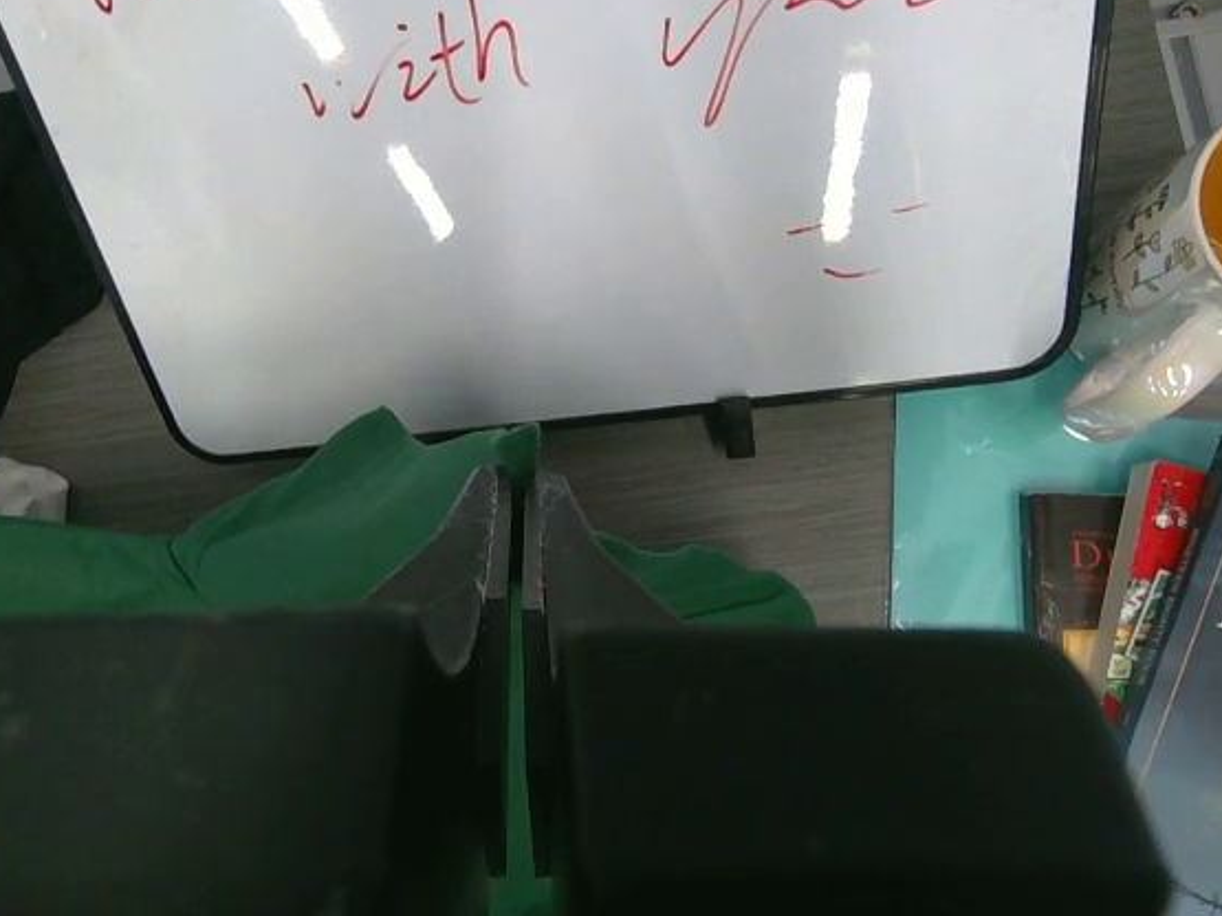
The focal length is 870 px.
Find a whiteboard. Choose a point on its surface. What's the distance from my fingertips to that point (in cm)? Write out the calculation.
Where the fingertips would meet: pixel (522, 491), depth ≈ 14.9 cm
Whiteboard: pixel (459, 144), depth ≈ 34.8 cm
Forward = object depth - fingertip depth = 34.8 - 14.9 = 19.9 cm
Right of the fingertips ≈ -2.9 cm
Down from the fingertips ≈ -11.6 cm
Distance = sqrt(forward^2 + right^2 + down^2) = sqrt(19.9^2 + (-2.9)^2 + (-11.6)^2) = 23.2 cm
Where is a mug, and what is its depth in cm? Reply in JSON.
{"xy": [1159, 331], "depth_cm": 30.8}
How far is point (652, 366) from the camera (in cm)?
38.6
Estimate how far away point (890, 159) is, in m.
0.332
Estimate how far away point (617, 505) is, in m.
0.420
